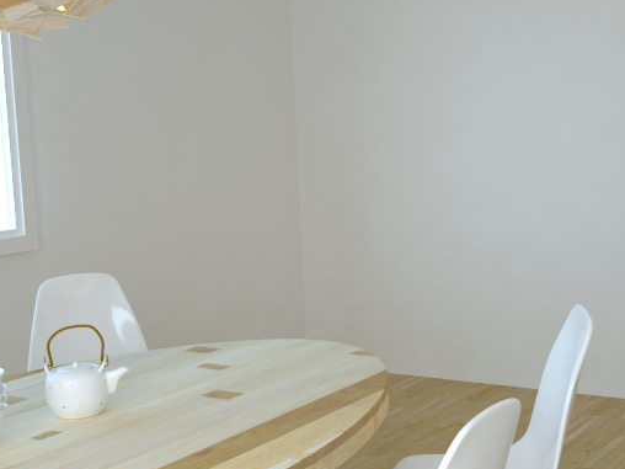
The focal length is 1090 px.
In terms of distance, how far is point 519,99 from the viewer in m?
5.21

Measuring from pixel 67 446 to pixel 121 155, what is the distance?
2707 mm

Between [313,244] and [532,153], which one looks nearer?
[532,153]

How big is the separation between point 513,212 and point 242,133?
4.69 ft

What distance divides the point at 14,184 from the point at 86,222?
1.46 ft

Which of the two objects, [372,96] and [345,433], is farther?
[372,96]

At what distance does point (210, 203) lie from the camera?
17.7 feet

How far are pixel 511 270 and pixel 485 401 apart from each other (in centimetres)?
67

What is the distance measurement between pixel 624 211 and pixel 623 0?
37.6 inches

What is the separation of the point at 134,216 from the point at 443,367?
180cm

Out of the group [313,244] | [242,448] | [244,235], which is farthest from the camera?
[313,244]

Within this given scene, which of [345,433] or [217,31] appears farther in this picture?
[217,31]

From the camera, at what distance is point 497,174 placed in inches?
210

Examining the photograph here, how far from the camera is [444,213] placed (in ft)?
18.1

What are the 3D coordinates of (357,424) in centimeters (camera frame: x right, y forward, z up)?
(10, 239, -42)

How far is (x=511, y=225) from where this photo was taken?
5.32 meters

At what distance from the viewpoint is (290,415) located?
2.46 meters

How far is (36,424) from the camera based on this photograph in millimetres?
2500

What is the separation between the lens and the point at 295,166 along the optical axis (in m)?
5.98

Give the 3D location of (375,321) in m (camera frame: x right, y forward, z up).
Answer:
(0.34, 5.83, -0.47)

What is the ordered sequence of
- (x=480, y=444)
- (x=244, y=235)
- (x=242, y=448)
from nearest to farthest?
(x=480, y=444)
(x=242, y=448)
(x=244, y=235)

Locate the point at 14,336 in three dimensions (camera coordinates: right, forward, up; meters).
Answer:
(-1.20, 4.42, -0.41)

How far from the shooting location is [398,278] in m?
5.72
